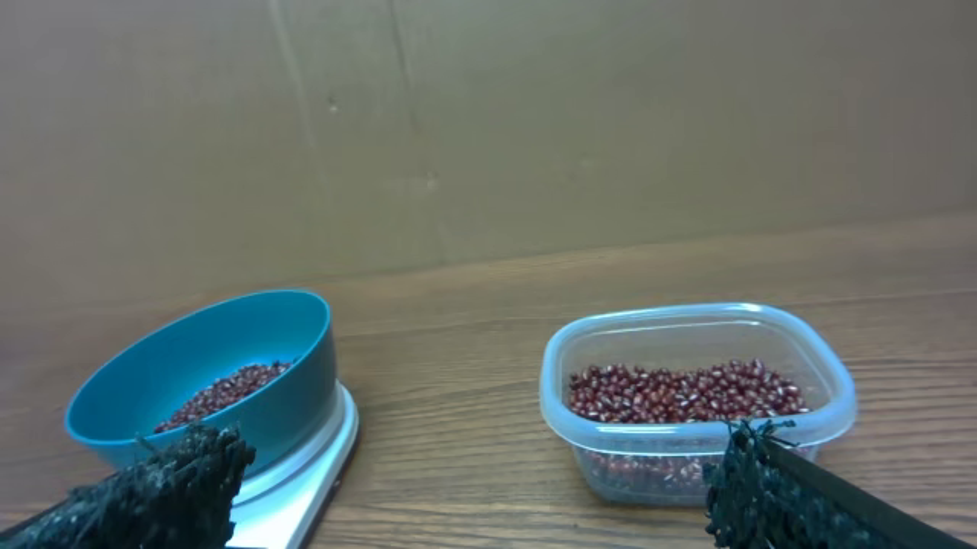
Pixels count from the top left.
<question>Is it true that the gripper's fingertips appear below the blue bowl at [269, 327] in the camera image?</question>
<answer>Yes.</answer>
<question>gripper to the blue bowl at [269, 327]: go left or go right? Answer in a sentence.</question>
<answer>To center on the blue bowl at [269, 327], the arm must translate left.</answer>
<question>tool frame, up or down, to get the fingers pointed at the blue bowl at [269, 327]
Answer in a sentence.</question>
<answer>In the gripper frame, the vertical direction toward the blue bowl at [269, 327] is down.</answer>
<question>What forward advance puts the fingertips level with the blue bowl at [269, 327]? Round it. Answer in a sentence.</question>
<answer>The approach depth from the fingertips to the blue bowl at [269, 327] is about 11 inches.</answer>
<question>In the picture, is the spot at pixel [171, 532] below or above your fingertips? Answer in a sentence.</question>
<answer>In the picture, the spot at pixel [171, 532] is below the fingertips.</answer>
